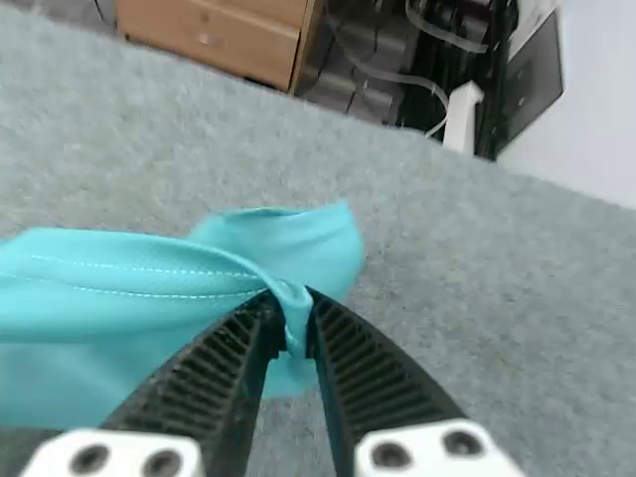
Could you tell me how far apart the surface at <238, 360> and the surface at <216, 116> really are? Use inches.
14.3 in
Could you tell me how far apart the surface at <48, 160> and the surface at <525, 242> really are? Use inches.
16.8 in
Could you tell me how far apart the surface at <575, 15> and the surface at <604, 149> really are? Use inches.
14.3 in
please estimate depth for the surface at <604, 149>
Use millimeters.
730 mm
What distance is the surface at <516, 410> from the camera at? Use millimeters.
345 mm
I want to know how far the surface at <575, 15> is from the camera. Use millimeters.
915 mm
